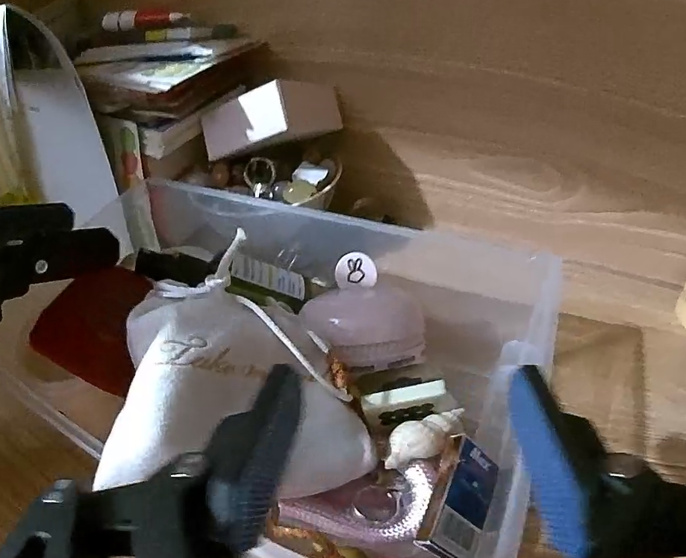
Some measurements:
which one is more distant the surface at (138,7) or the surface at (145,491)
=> the surface at (138,7)
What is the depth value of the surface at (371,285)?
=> 21.9 centimetres
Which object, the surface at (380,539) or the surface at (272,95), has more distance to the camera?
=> the surface at (272,95)
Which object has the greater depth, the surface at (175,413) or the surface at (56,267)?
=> the surface at (56,267)
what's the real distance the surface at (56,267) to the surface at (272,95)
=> 16.8 centimetres
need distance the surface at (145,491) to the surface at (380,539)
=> 11.6 centimetres
